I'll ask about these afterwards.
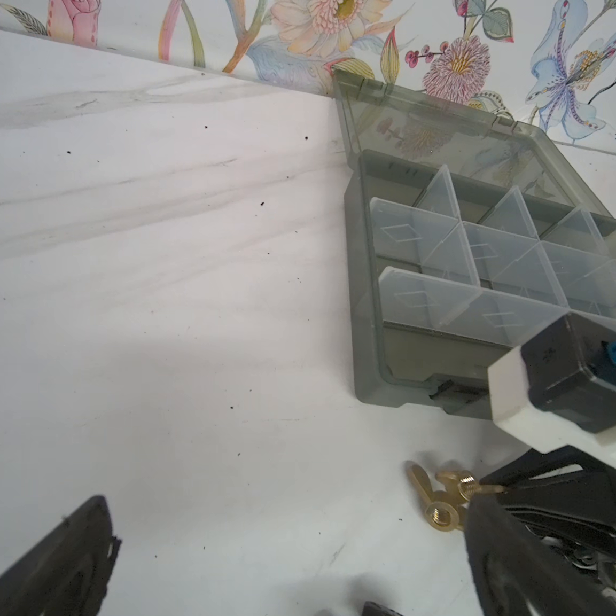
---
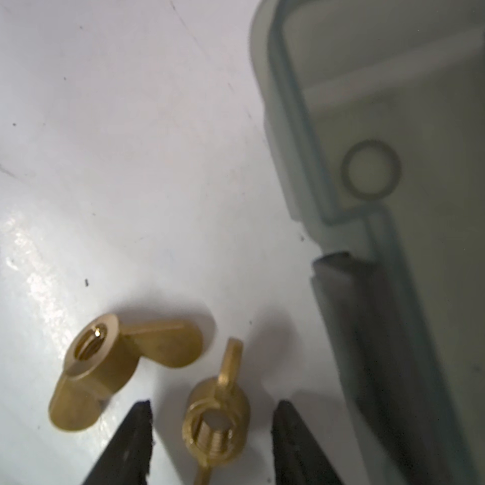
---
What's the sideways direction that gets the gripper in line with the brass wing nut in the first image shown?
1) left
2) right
2) right
